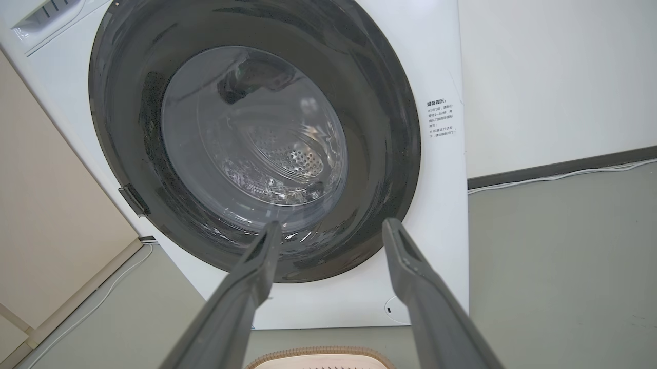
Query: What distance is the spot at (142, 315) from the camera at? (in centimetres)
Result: ~77.9 cm
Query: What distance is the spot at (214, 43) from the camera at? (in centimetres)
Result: ~28.3 cm
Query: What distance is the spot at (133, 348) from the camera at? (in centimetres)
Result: ~67.9 cm
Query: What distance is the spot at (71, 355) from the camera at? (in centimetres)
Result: ~71.1 cm
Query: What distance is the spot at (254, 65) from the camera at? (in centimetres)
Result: ~30.6 cm
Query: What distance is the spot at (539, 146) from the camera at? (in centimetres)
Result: ~63.5 cm
